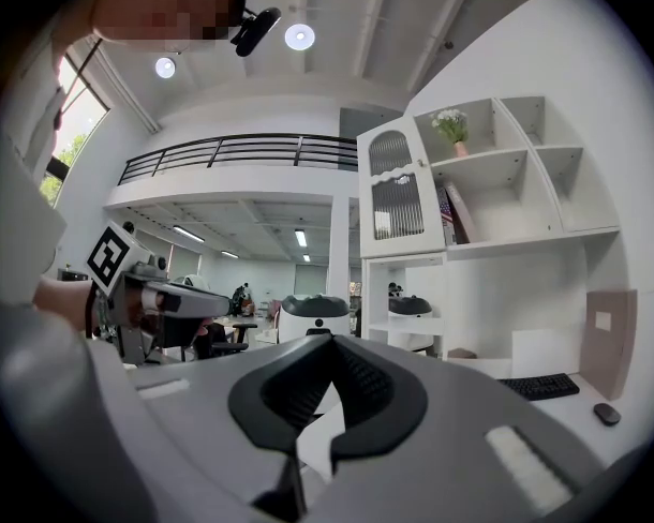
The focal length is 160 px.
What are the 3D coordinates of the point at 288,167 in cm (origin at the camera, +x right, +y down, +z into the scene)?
(-55.9, -135.3, 211.8)

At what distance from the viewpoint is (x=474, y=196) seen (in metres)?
0.539

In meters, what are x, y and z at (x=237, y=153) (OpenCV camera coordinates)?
(-1.571, -1.858, 2.305)

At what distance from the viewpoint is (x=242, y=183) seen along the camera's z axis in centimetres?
203.9

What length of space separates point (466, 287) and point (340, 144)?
290.7cm

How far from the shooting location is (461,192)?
1.825 feet

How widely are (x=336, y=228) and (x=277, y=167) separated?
4.171 feet

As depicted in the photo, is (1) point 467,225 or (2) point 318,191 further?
(2) point 318,191

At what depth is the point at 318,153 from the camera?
94.94 inches

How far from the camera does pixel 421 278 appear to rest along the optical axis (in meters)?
1.557

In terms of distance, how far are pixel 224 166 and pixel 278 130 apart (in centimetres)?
125.6

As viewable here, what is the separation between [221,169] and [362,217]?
260.0cm

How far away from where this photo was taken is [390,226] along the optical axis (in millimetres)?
554

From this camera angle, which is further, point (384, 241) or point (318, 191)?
point (318, 191)

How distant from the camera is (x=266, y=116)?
98.42 inches

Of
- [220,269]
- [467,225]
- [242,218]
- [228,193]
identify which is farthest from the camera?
[220,269]

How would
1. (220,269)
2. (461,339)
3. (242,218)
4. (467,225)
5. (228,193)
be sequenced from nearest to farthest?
(467,225) → (461,339) → (228,193) → (242,218) → (220,269)

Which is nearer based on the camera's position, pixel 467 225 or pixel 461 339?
pixel 467 225

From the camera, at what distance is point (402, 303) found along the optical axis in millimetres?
1182

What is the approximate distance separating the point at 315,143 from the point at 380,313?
296.9cm

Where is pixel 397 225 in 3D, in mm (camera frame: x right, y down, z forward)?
(249, -128, 539)

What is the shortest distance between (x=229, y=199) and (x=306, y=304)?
2.461 metres

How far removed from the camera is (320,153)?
2.424 metres
